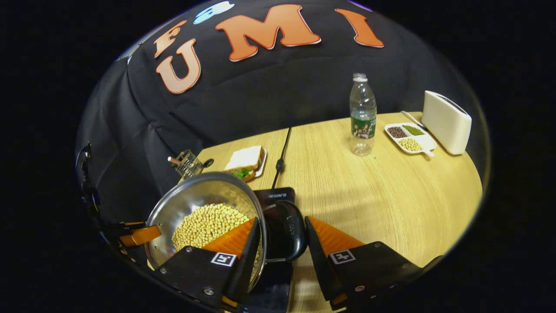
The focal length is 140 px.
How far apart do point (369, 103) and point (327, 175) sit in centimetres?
21.5

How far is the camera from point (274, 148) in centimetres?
47.3

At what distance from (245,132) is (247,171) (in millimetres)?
364

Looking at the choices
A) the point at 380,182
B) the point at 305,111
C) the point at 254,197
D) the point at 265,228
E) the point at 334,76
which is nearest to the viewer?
the point at 265,228

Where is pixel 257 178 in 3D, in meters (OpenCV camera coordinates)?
(-0.059, 0.057, 0.374)

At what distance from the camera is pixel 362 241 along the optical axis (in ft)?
0.553

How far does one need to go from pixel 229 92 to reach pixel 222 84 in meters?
0.058

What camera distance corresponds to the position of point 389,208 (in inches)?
7.51

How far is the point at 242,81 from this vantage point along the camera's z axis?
0.466 meters

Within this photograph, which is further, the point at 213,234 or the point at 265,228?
the point at 213,234

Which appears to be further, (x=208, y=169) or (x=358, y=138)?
(x=208, y=169)

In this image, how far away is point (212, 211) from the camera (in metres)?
0.221

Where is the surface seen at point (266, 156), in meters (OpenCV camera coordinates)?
(-0.039, -0.012, 0.443)

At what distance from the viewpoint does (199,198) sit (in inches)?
9.18

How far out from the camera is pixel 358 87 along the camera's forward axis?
8.60 inches

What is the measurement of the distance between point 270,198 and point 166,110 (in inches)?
32.87

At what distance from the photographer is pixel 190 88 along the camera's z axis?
0.475 m

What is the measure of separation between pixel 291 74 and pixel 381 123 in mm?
406

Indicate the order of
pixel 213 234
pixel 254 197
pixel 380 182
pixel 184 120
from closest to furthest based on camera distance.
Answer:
1. pixel 254 197
2. pixel 213 234
3. pixel 380 182
4. pixel 184 120

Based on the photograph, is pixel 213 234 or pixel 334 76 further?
pixel 334 76

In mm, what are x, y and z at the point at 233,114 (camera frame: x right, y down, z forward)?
(-210, -241, 587)

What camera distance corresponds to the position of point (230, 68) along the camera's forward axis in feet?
1.377

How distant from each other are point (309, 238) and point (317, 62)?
58.2cm
